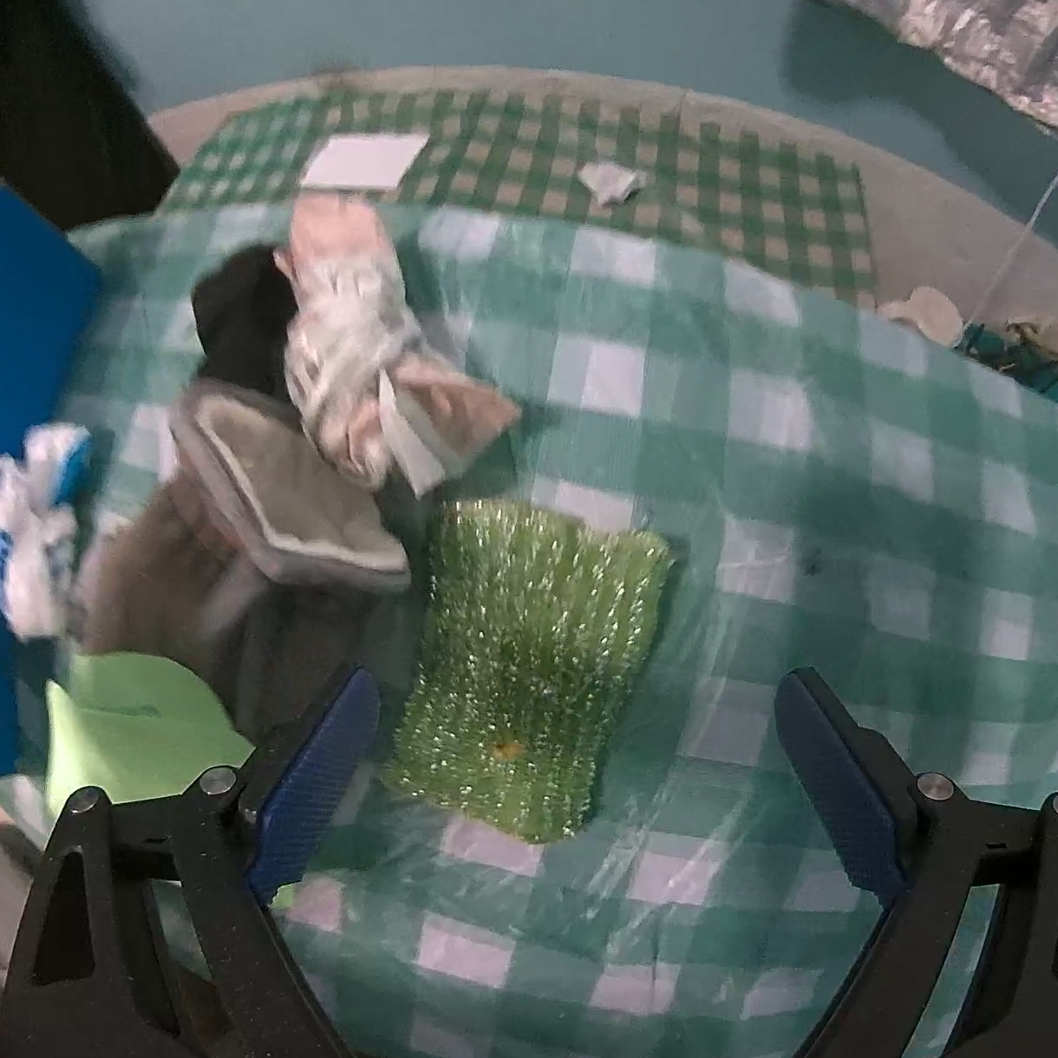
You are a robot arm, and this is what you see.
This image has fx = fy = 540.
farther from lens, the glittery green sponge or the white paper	the white paper
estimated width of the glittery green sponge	7.4 centimeters
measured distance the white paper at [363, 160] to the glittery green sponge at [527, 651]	80.6 centimeters
